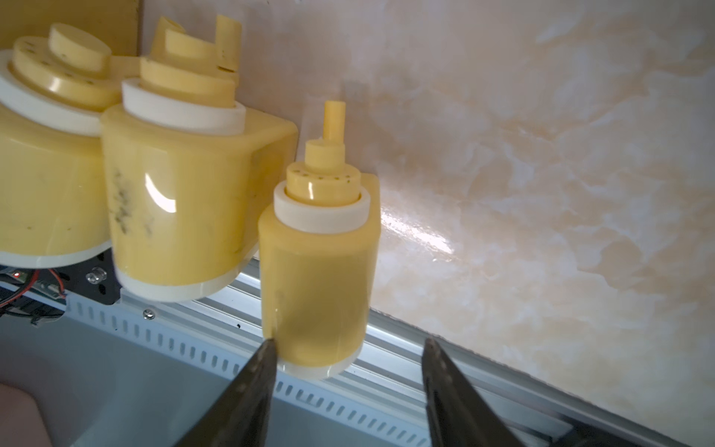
Question: First claim: the yellow sharpener at x=317, y=270 is closer to the camera than the rail at x=390, y=351. Second claim: the rail at x=390, y=351 is closer to the camera than the yellow sharpener at x=317, y=270. Which should be accepted, the second claim or the first claim?
Answer: the first claim

Question: A shout from the camera bounces off each object. Which of the rail at x=390, y=351 or the yellow sharpener at x=317, y=270 sends its echo back slower?
Answer: the rail

Question: Using the usual image convention with the origin at the top-left corner, which has a greater row index: the yellow sharpener at x=317, y=270 or the rail at x=390, y=351?
Answer: the rail

